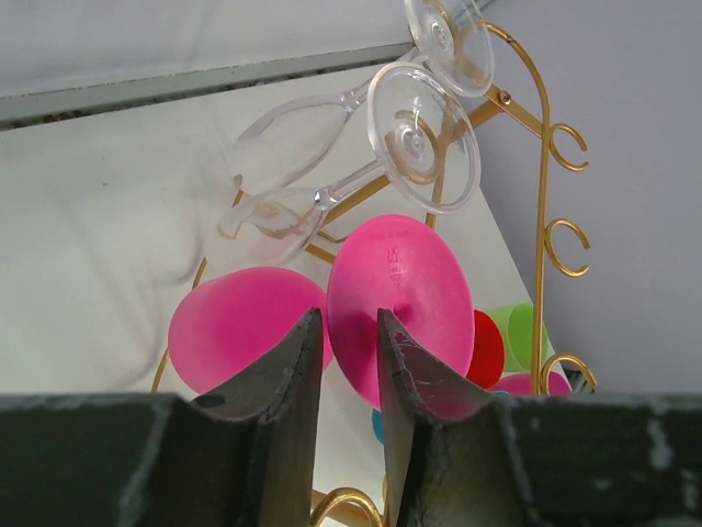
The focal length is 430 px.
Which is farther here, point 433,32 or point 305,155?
point 305,155

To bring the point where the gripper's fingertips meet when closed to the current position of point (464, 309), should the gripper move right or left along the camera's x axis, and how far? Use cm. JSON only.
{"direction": "right", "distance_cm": 4.6}

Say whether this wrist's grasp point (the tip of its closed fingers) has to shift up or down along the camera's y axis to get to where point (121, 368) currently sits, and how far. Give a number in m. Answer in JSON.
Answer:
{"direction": "down", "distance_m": 0.077}

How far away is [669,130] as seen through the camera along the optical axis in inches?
24.26

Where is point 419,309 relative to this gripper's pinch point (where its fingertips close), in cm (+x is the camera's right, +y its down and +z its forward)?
(2.7, -0.1, 1.4)

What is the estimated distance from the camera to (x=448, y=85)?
0.206m

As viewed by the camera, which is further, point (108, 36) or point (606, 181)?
point (606, 181)

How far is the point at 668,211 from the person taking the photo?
2.163 feet

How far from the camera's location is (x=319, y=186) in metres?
0.579

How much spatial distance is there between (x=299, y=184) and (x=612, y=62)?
1.643ft

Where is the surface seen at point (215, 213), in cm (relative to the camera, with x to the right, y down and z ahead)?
(-15.6, -5.7, 48.1)

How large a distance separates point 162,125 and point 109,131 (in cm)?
5.5

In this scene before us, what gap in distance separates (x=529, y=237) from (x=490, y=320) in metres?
0.429

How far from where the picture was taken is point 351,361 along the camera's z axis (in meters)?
0.140

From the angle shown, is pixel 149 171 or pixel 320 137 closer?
pixel 149 171

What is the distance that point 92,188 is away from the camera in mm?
411

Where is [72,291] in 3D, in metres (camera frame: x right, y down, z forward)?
(-0.255, 0.025, 0.382)

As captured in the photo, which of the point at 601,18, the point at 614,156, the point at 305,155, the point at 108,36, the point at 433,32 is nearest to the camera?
the point at 433,32

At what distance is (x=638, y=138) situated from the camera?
64.5 centimetres

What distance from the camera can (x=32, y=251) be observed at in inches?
14.62

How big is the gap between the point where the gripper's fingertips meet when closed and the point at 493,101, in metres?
0.171

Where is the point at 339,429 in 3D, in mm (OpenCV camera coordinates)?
(-18, 199, 512)

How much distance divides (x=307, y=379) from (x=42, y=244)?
0.398 m

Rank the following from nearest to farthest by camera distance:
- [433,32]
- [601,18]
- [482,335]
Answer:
1. [433,32]
2. [482,335]
3. [601,18]

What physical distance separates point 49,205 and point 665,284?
2.833 feet

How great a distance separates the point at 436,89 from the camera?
0.202 metres

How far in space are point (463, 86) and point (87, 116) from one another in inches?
15.30
